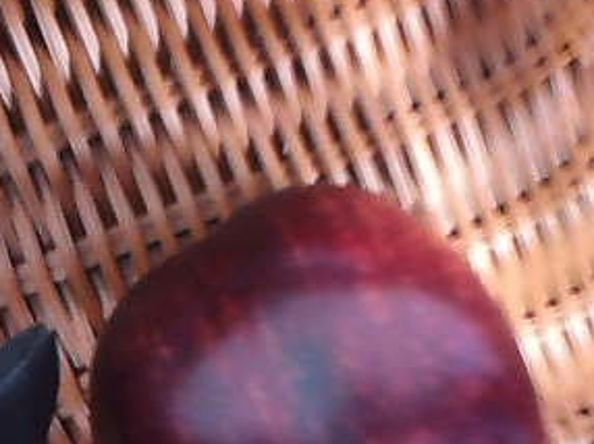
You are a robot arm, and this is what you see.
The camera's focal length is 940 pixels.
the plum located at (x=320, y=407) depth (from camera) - 112 millimetres
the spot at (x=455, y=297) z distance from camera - 122 millimetres
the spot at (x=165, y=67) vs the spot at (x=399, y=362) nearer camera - the spot at (x=399, y=362)
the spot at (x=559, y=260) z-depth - 180 millimetres
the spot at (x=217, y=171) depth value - 171 millimetres
